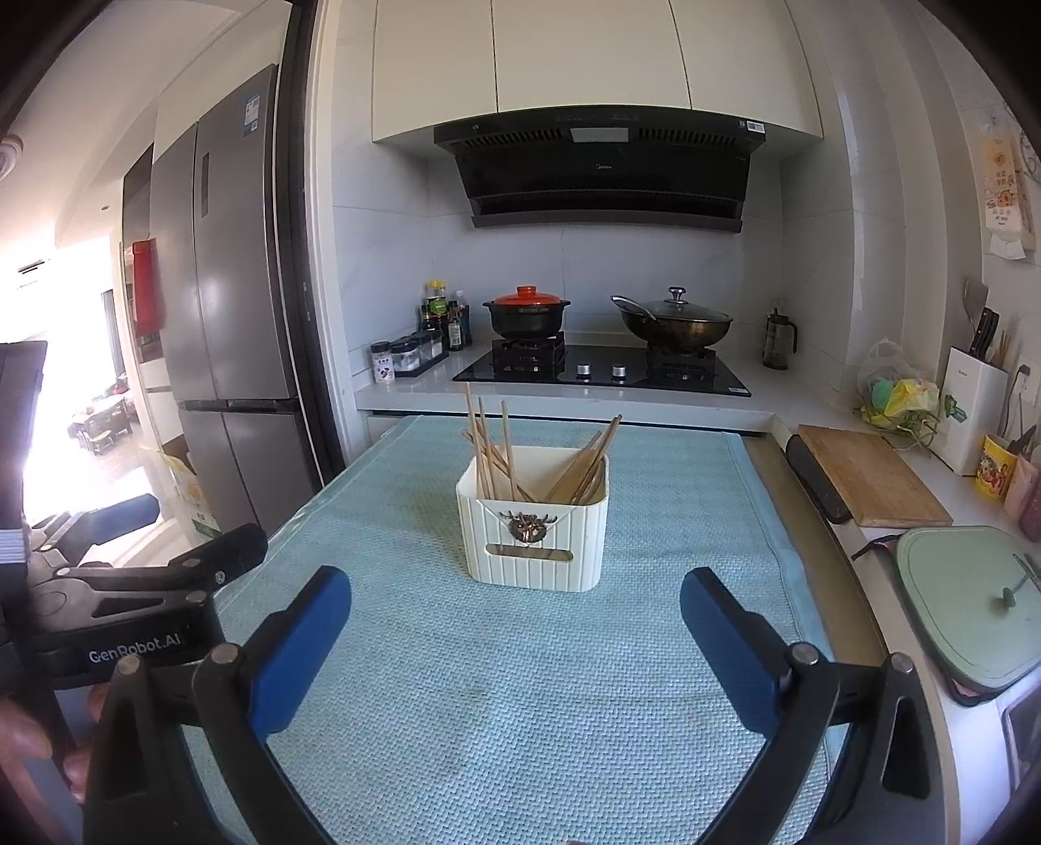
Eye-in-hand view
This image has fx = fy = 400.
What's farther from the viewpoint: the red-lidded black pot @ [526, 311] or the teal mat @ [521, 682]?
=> The red-lidded black pot.
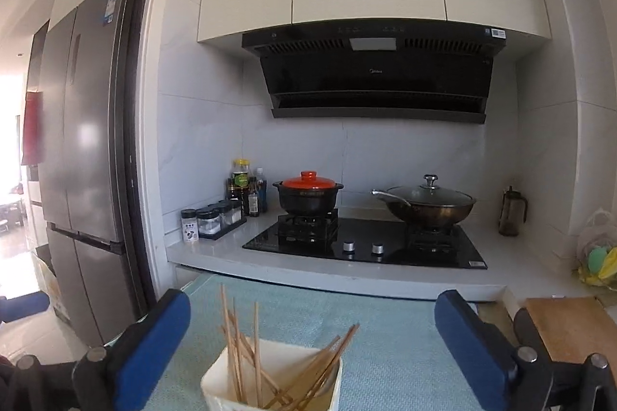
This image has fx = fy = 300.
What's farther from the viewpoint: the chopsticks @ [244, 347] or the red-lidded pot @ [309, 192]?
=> The red-lidded pot.
